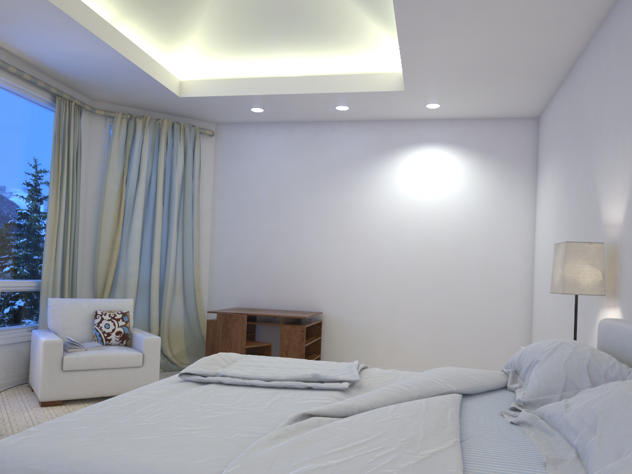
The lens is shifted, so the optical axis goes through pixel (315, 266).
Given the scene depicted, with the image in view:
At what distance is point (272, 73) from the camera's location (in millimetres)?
4831

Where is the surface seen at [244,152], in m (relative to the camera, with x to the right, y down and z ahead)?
(-0.73, -1.18, 5.63)

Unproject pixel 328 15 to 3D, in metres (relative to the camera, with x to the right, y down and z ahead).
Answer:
(0.09, -1.96, 4.29)

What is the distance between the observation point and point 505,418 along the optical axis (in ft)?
5.97

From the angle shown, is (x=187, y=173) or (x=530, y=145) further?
(x=187, y=173)

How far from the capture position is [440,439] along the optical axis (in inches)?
54.9

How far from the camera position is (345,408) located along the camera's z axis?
5.48 ft

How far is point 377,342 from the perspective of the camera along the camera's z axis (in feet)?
17.4

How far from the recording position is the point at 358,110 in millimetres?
5045

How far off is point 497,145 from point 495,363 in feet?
6.67

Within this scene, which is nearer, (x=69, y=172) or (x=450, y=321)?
(x=69, y=172)

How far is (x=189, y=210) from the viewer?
5.43 metres

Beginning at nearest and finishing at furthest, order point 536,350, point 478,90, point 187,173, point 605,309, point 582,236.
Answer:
point 536,350
point 605,309
point 582,236
point 478,90
point 187,173

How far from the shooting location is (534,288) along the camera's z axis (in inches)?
196

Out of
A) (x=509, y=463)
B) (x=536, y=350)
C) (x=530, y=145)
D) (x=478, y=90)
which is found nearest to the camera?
(x=509, y=463)

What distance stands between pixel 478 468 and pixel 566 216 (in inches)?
119

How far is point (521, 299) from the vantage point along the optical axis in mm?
5037

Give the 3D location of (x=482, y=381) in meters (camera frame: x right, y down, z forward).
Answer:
(0.68, 0.47, 2.23)

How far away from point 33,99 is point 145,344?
7.25ft

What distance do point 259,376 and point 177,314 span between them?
3.53 m

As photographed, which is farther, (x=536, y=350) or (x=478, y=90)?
(x=478, y=90)

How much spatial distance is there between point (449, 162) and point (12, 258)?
12.7ft

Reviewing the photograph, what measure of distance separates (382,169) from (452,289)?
1.34 meters
